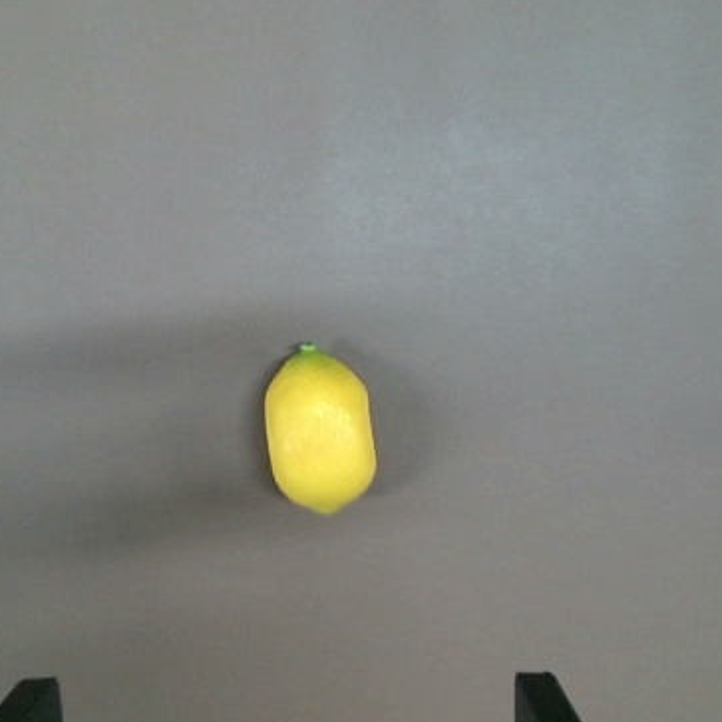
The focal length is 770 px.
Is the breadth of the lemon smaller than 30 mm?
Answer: No
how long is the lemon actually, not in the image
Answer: 94 mm
